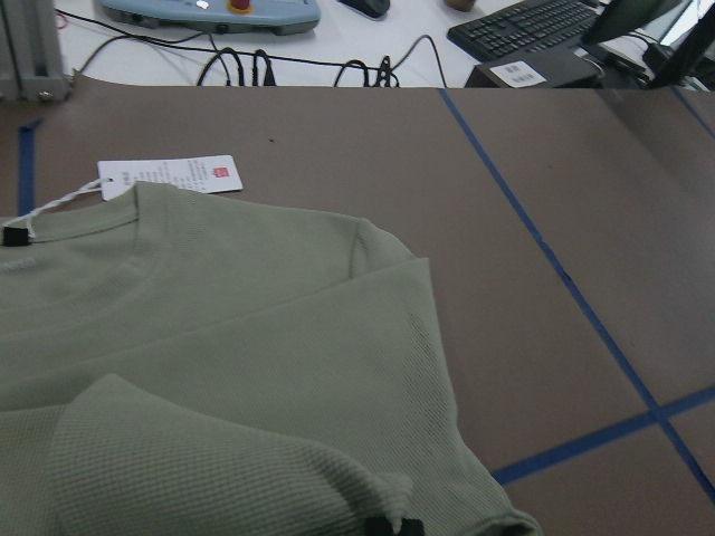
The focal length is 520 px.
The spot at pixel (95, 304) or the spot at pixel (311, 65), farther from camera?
the spot at pixel (311, 65)
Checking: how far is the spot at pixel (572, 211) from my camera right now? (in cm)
approximately 51.2 centimeters
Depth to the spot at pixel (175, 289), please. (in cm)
approximately 34.2 centimeters
